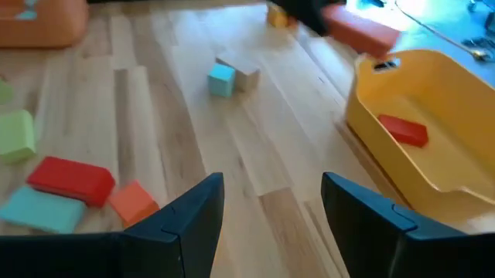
[request] Which object is more distant from the gripper's fingertips, the red block @ x=74, y=180 or the orange block @ x=133, y=203?
[reply] The red block.
[request] Would a 99 millimeters advance along the gripper axis leave the fingertips short of the level of the light green bar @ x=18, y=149?
[reply] Yep.
[request] Hey, are your fingertips off to the right of the teal cube @ x=222, y=73?
[reply] Yep.
[request] Seen from the wrist camera, is moving the light green bar toward the teal cube @ x=222, y=73 a move to the right or to the left?
[reply] Right.
[request] Which is it for the orange block @ x=133, y=203 to reach the teal cube @ x=222, y=73: farther from the camera, or closer to it?
[reply] Farther.
[request] To reach the light green bar in this image, which way should the orange block @ x=133, y=203 go vertically?
[reply] Up.
